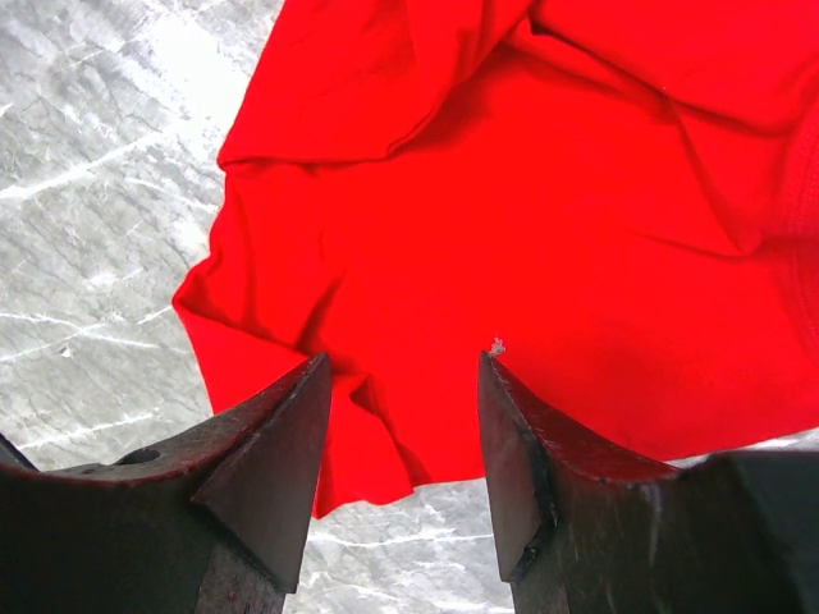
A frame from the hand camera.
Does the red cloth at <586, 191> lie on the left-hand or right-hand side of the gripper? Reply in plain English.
Right, I think.
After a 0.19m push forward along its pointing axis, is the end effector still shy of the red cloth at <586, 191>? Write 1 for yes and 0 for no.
0
